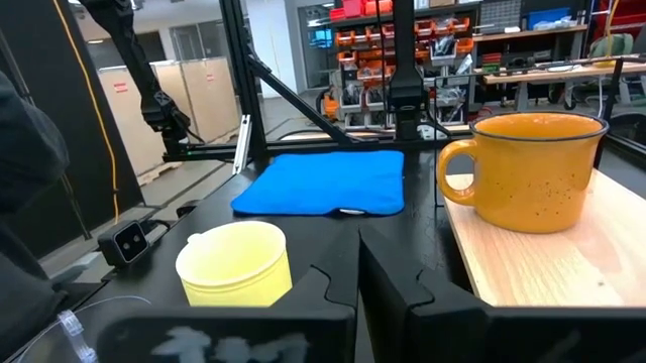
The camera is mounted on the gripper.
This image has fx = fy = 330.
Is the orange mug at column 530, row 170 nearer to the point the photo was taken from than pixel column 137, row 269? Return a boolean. True
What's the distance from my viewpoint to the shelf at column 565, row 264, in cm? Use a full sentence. The camera sees the shelf at column 565, row 264 at a depth of 26.2 centimetres.
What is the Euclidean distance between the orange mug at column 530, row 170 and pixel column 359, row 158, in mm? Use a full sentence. A string stretched from the orange mug at column 530, row 170 to pixel column 359, row 158 would measure 406 millimetres.
